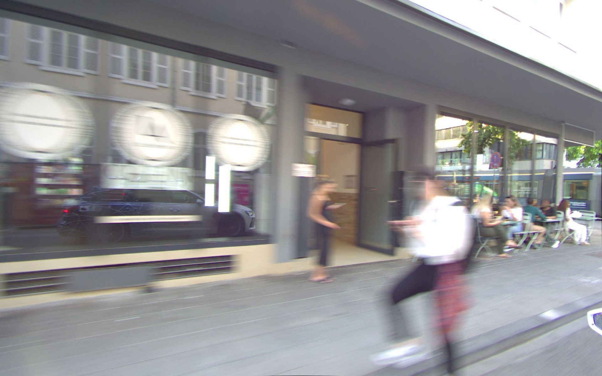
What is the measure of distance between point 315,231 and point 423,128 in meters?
3.54

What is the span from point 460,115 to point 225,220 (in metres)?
6.00

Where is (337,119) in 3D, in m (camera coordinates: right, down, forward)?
(0.91, -1.82, 8.21)

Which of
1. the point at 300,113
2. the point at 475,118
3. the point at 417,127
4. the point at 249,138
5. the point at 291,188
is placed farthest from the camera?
the point at 475,118

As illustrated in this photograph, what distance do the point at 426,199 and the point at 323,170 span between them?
20.9 feet

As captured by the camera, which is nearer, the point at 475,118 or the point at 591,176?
the point at 475,118

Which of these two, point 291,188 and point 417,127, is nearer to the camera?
point 291,188

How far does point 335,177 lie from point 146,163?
513 cm

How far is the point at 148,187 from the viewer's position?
3.95 metres

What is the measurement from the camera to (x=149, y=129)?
13.0 ft

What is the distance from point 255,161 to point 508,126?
7206mm

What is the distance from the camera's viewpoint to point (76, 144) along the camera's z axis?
3586 millimetres

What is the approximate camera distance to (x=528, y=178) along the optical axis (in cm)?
865

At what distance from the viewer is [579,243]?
8.60 m

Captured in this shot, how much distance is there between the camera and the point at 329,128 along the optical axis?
8.57m

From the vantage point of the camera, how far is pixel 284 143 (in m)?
4.84

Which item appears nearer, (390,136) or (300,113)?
(300,113)

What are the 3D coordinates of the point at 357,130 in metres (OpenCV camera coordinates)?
(1.31, -1.39, 7.48)

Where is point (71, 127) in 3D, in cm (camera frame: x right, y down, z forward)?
(-267, -69, 355)

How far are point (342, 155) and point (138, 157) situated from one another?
515 centimetres

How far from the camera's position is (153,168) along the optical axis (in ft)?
13.2

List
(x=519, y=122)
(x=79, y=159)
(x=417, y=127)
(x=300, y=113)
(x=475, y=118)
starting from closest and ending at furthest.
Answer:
(x=79, y=159) → (x=300, y=113) → (x=417, y=127) → (x=475, y=118) → (x=519, y=122)

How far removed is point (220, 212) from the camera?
295 inches
